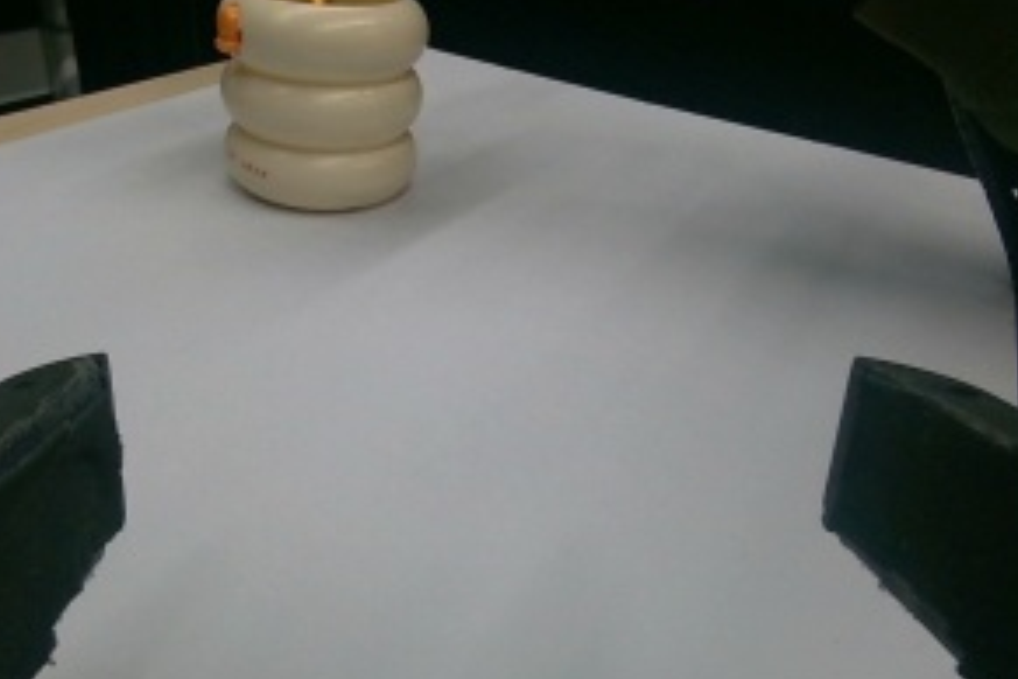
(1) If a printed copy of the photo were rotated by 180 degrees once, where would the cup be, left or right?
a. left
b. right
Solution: b. right
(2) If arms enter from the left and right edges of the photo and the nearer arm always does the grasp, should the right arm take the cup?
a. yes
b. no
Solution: b. no
